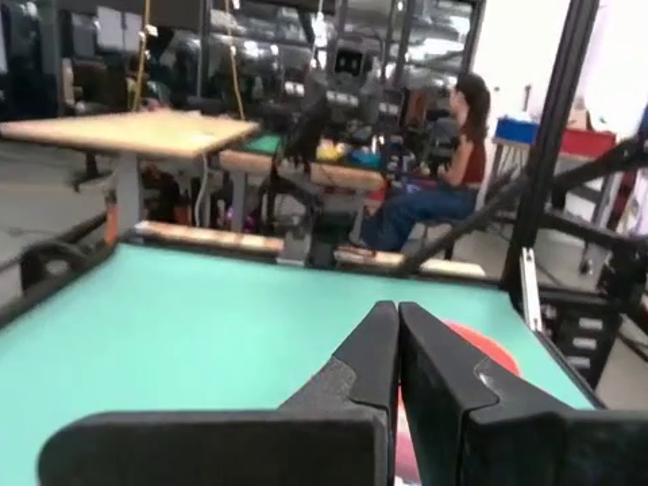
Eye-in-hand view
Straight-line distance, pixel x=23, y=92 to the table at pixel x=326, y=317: 4.68 meters.
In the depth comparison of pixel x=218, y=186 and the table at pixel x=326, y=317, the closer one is the table at pixel x=326, y=317.
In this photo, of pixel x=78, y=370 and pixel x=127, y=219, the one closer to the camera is pixel x=78, y=370.
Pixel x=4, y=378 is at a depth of 0.46 meters.
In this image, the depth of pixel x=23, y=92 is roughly 4.16 meters.
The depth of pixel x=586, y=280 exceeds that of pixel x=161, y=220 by 0.99 meters.
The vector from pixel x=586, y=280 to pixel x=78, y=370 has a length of 4.03 meters.
